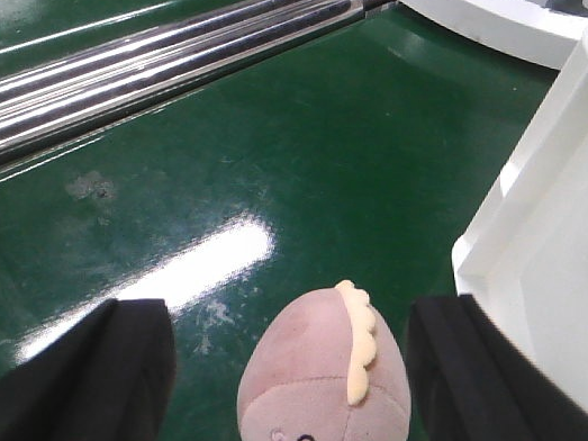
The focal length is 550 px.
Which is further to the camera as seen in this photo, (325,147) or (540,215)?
(325,147)

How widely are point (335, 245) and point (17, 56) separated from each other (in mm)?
318

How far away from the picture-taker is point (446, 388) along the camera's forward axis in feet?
0.287

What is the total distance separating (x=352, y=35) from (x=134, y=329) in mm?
465

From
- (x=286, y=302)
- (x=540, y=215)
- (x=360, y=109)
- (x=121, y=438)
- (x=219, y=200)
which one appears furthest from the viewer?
(x=360, y=109)

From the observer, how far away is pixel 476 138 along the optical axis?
17.54 inches

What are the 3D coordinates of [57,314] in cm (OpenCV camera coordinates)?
(-13.8, 5.5, 32.9)

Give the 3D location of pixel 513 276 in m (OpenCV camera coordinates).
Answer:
(0.123, 0.031, 0.316)

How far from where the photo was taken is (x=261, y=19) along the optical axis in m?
0.523

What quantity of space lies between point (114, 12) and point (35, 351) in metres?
0.330

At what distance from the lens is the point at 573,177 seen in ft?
0.856

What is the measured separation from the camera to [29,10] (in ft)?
1.638

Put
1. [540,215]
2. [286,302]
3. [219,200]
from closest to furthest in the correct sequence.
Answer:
[540,215] < [286,302] < [219,200]

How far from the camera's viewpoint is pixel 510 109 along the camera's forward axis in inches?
18.41

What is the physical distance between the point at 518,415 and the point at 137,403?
56 millimetres

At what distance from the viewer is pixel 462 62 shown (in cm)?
50.0

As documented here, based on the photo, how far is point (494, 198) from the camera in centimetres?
31.5

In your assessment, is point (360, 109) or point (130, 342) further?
point (360, 109)

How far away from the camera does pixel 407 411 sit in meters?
0.237

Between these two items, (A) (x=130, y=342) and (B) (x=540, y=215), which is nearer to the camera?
(A) (x=130, y=342)

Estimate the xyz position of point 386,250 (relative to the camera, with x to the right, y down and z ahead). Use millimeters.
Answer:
(62, 20, 376)

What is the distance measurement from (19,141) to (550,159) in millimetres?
361

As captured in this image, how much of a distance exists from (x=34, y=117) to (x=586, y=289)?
1.278 ft
